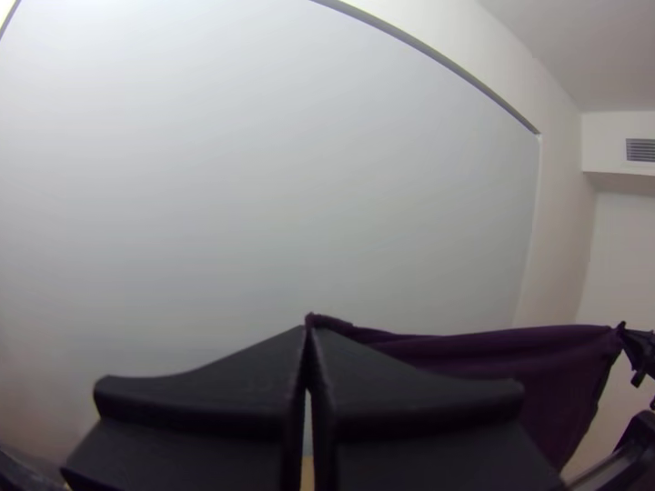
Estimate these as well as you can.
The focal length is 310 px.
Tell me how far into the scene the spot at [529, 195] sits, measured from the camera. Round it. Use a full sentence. Relative to the camera, the spot at [529, 195] sits at a depth of 78 centimeters.
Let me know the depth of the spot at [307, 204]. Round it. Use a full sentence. The z-distance from the camera to the spot at [307, 204] is 52 centimeters.
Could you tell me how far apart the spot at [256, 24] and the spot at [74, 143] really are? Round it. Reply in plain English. Straight-line distance, the spot at [256, 24] to the spot at [74, 143]: 36 centimeters.
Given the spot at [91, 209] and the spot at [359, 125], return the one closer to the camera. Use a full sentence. Comparing the spot at [91, 209] with the spot at [359, 125], the nearer to the camera is the spot at [91, 209].
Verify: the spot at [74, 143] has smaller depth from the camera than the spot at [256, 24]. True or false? true
